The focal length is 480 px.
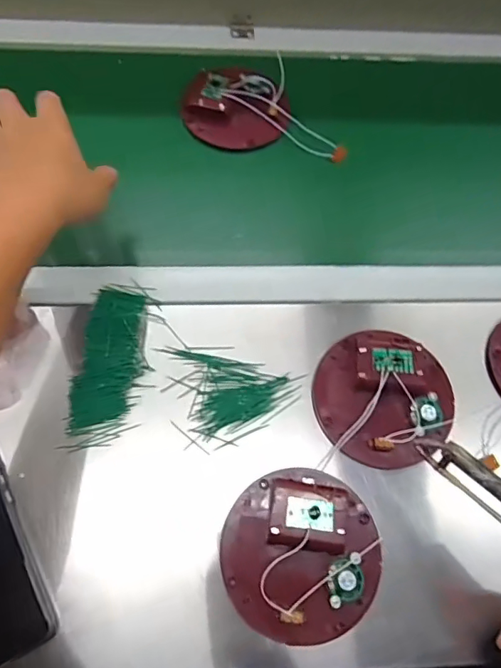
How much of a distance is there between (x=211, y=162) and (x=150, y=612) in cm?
52.4

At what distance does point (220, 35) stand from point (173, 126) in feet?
0.43

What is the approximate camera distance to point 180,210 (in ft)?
2.01

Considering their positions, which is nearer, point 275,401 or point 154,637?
point 275,401

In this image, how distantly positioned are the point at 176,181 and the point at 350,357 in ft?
1.07

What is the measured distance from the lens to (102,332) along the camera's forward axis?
0.42 metres

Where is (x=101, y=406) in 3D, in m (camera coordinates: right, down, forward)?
(-0.127, 0.062, 0.414)

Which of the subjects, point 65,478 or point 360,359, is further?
point 65,478

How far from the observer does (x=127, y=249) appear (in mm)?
587

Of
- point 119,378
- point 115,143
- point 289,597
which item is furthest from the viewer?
point 115,143

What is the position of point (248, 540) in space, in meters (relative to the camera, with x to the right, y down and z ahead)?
(-0.002, 0.161, 0.376)

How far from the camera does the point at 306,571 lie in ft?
1.21

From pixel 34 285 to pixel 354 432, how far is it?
0.32m

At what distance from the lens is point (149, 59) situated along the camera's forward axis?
0.59 m

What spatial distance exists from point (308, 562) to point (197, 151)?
0.47m

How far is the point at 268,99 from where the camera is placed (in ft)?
1.78

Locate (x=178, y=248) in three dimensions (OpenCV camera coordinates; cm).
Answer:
(-9.1, -10.8, 61.5)

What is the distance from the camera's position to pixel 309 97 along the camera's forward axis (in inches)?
41.06

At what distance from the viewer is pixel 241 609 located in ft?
1.18

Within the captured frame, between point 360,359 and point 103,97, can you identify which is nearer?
point 360,359

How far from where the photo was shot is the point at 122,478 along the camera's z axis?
544 millimetres

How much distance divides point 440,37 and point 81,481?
763 mm

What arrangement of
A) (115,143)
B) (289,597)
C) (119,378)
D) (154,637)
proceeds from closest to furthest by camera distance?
(289,597) → (119,378) → (154,637) → (115,143)
